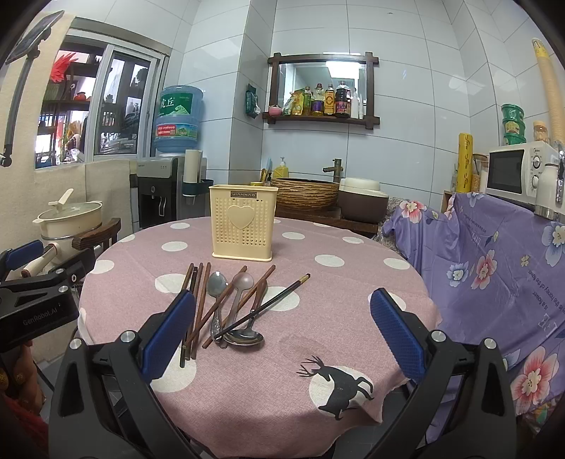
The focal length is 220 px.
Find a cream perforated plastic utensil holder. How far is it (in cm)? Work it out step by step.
Position in the image: (243, 226)
Edges: (211, 221), (273, 224)
Span in the image = sqrt((273 - 211)^2 + (224 - 221)^2) = 62 px
True span: about 13.2 cm
Depth = focal length * true span / span in the image = 220 * 13.2 / 62 = 46.8 cm
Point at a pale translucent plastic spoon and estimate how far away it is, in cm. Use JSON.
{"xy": [244, 281], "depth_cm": 34.8}
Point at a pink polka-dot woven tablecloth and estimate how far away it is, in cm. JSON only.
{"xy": [318, 318], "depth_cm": 28.8}
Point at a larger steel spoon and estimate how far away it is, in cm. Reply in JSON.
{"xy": [244, 337], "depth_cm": 22.2}
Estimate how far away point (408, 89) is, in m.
1.030
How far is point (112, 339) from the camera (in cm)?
18.1
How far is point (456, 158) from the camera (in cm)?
102.9
